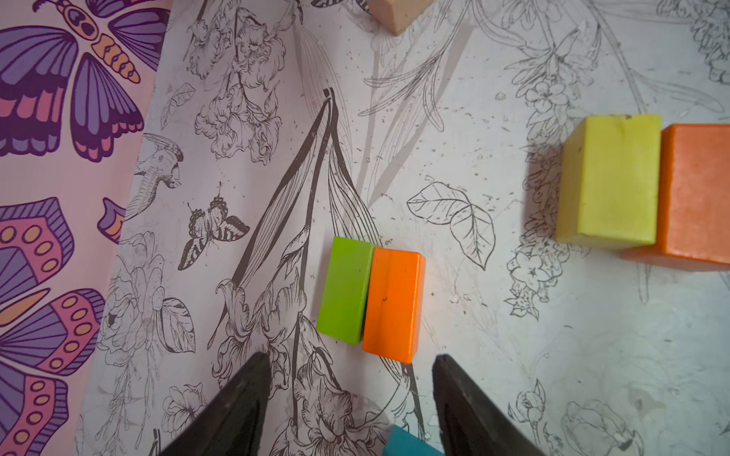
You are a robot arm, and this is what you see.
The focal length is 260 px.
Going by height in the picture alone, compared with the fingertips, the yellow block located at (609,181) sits higher.
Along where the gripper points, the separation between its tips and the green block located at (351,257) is 8 cm.
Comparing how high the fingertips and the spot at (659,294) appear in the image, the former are lower.
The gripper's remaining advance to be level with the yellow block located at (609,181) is 6 cm.
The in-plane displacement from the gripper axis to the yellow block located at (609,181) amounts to 13 cm to the right and 5 cm up.
